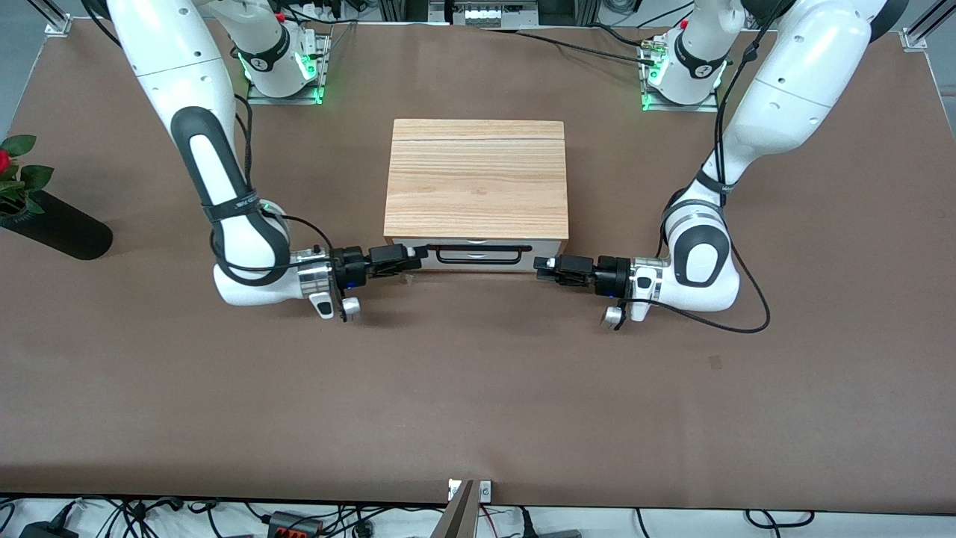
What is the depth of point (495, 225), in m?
0.92
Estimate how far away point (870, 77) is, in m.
1.29
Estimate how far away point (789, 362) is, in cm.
104.5
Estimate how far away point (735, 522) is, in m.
0.95
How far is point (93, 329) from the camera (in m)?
1.07
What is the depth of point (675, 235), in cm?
81.3
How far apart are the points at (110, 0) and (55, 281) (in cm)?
80.5
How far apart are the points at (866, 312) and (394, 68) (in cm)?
127.6
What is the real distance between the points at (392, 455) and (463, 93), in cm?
88.8
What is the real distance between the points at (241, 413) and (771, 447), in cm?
109.0
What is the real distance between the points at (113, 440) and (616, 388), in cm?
104.3
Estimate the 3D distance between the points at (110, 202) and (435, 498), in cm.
103.9
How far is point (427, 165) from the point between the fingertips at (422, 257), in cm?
18.4
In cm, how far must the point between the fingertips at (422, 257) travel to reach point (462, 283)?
20.1
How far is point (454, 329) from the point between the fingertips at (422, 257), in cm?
22.0
